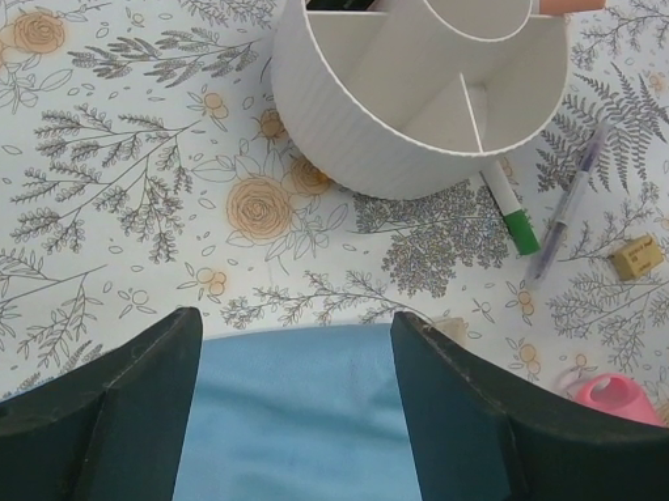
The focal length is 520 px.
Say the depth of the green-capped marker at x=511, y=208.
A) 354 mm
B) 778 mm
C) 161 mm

A

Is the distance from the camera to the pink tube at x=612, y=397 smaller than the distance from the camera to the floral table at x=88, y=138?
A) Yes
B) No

B

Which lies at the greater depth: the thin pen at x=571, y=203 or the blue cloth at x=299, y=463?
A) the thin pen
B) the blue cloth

A

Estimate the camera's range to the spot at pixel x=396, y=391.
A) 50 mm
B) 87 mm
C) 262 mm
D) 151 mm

C

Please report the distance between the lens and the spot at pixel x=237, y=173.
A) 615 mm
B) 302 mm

B

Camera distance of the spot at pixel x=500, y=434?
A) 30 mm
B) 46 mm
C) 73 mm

C

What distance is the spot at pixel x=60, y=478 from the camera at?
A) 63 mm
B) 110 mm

A

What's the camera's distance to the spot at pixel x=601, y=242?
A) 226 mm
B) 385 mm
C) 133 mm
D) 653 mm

B

